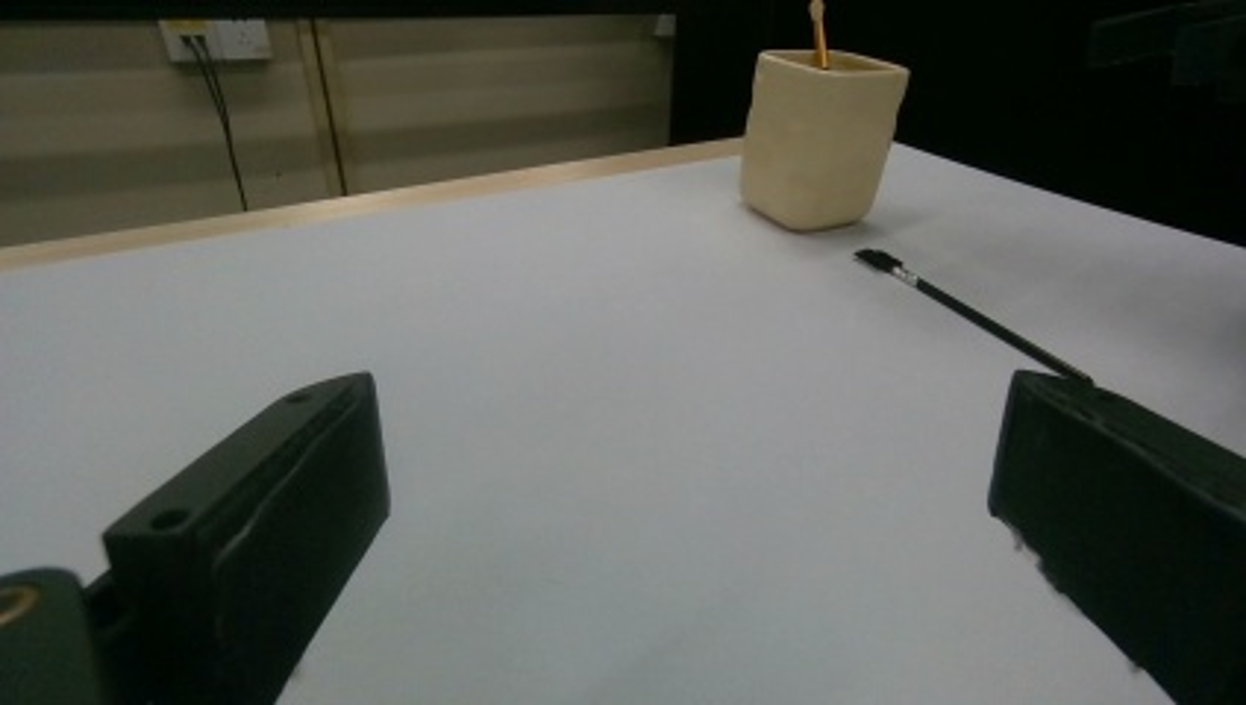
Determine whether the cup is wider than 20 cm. No.
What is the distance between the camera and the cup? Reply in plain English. Measured from the camera, the cup is 41.9 cm away.
